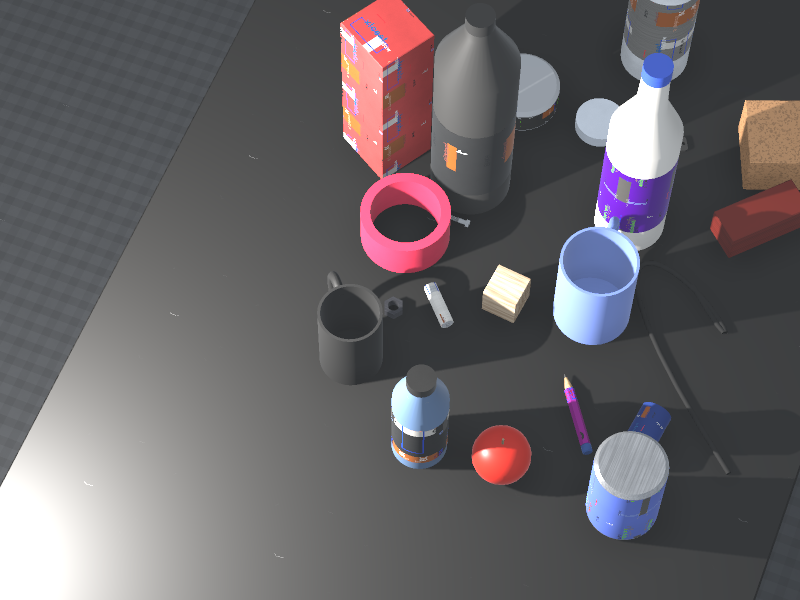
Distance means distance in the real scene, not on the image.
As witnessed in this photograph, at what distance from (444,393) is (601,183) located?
0.313 metres

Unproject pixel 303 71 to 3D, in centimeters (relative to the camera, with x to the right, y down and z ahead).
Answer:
(-10.9, -25.8, 257.2)

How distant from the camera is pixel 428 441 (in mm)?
2284

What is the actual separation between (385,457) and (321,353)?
12.7cm

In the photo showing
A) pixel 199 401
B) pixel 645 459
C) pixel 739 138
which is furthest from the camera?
pixel 739 138

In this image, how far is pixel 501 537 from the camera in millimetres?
2306

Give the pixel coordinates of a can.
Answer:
(626, 485)

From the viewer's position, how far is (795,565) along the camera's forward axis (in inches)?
118.69

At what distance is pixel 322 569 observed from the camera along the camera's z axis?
2288 mm

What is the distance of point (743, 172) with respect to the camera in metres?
2.499

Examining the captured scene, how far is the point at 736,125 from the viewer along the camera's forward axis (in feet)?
8.339

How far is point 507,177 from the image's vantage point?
8.077 feet

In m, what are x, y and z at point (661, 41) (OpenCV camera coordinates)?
(0.287, -0.284, 2.494)

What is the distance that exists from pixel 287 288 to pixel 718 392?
0.471 metres

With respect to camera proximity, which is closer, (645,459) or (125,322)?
(645,459)

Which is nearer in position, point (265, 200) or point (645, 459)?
point (645, 459)

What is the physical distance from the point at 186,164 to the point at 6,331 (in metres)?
0.755

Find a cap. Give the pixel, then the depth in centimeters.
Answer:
(595, 121), 252.5 centimeters

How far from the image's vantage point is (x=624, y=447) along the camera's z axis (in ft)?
7.327
